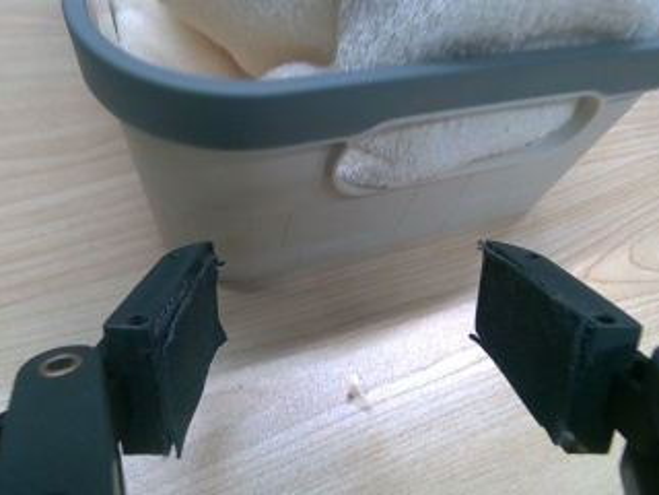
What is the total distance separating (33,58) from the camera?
0.215m

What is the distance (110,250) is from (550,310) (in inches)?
5.76

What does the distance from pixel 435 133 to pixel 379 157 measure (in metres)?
0.015

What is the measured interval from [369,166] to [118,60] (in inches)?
2.52

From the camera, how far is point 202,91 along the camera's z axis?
3.30 inches

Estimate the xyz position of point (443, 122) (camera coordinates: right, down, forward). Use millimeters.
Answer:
(29, -32, 116)

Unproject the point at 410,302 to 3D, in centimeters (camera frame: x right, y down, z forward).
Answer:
(3.0, 2.1, 17.2)

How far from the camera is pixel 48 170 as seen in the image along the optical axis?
178 mm

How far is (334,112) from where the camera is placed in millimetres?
96

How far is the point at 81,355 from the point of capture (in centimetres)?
6.5

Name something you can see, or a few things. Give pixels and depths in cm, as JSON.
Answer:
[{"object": "towel", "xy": [441, 145], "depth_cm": 12.0}]

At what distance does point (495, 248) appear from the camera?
100 mm

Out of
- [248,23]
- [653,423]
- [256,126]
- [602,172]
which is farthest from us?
[602,172]

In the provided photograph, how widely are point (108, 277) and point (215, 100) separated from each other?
3.93 inches

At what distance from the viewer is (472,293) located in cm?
17.9

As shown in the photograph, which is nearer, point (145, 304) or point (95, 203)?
point (145, 304)

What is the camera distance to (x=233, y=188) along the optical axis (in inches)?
4.41
